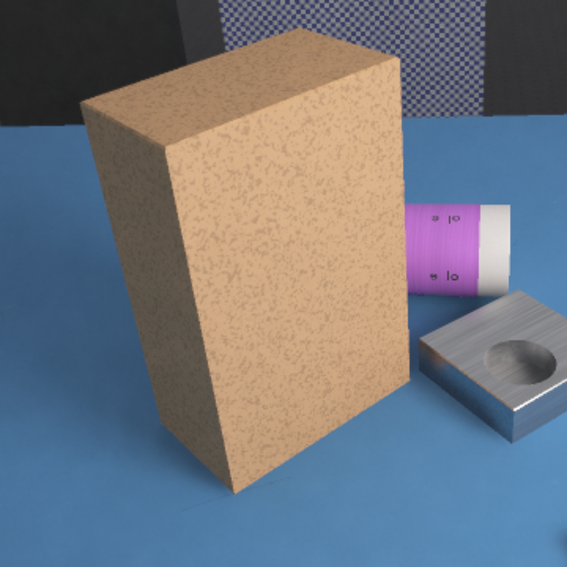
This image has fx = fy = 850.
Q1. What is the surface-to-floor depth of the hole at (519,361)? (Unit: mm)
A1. 13

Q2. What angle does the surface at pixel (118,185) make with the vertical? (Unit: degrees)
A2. 0

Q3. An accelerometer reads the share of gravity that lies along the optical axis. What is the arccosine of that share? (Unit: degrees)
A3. 56

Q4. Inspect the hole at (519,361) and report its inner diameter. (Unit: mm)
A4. 32

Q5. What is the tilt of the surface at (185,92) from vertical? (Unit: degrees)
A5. 90

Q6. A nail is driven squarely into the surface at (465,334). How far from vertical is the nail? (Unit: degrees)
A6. 0

